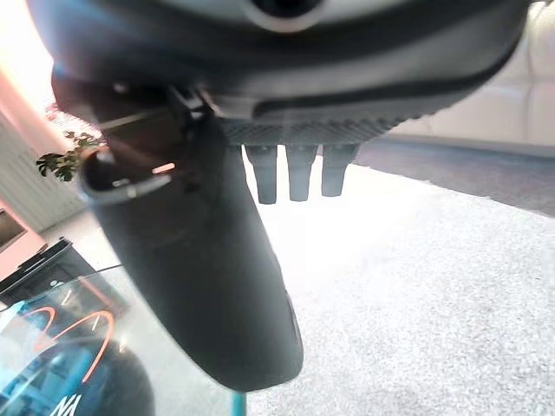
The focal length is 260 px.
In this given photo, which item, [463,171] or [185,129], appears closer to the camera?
[185,129]

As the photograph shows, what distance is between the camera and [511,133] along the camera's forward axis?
1.832 feet

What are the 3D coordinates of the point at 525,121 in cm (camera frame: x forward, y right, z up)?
(51.9, 50.1, 19.7)

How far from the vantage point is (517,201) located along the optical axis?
536 millimetres

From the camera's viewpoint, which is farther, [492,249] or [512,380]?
[492,249]

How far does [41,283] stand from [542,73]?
3.987ft

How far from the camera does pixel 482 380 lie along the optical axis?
33.3 centimetres

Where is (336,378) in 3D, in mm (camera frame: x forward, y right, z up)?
(427, 97, -264)

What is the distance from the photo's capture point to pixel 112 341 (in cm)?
22.6

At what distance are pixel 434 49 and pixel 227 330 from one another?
7.5 centimetres

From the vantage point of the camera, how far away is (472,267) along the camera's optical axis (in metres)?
0.466

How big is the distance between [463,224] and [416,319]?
0.255 meters

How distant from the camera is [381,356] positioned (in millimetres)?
421

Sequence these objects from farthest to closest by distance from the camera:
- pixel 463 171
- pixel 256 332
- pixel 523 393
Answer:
pixel 463 171
pixel 523 393
pixel 256 332

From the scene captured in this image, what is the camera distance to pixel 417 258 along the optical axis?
540 mm

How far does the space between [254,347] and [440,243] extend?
0.585 meters

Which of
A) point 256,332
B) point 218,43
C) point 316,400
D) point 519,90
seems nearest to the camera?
point 218,43

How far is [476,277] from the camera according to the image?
44.8 cm

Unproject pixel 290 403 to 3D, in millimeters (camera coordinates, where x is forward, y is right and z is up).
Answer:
(427, 21, -305)

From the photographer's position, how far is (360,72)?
47 millimetres

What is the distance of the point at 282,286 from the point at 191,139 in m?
0.049

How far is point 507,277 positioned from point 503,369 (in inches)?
6.26

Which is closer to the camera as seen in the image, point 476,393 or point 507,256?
point 476,393
